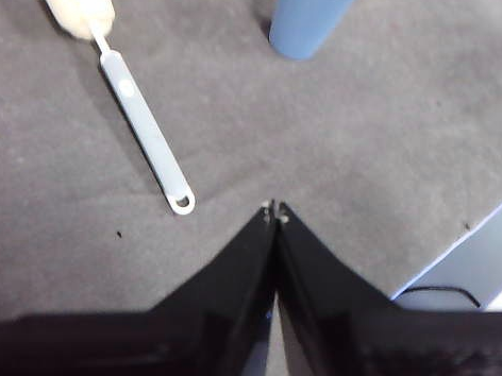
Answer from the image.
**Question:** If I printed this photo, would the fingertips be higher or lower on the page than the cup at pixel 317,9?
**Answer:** Lower.

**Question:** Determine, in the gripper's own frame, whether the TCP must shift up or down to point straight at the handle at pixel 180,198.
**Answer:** Down.

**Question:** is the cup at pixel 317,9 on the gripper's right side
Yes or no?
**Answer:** Yes.

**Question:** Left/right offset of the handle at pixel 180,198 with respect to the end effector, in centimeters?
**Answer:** Left 7.5 cm.

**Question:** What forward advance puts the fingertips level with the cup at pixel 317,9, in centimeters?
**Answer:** 35.6 cm.

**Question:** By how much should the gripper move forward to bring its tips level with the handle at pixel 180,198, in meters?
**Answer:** 0.224 m.

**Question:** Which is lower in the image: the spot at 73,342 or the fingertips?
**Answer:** The spot at 73,342.

